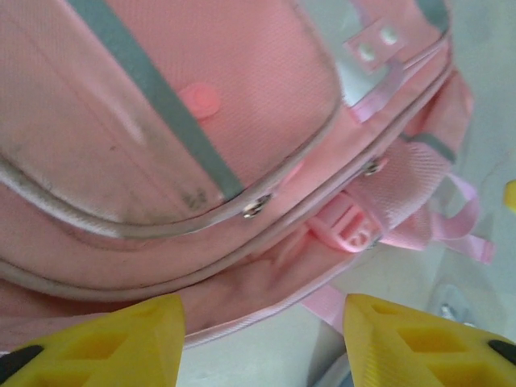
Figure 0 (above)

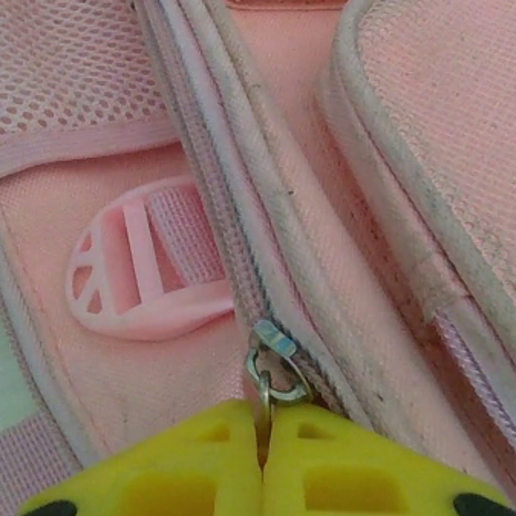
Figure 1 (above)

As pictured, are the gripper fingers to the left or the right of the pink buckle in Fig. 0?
Left
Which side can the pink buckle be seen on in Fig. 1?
Left
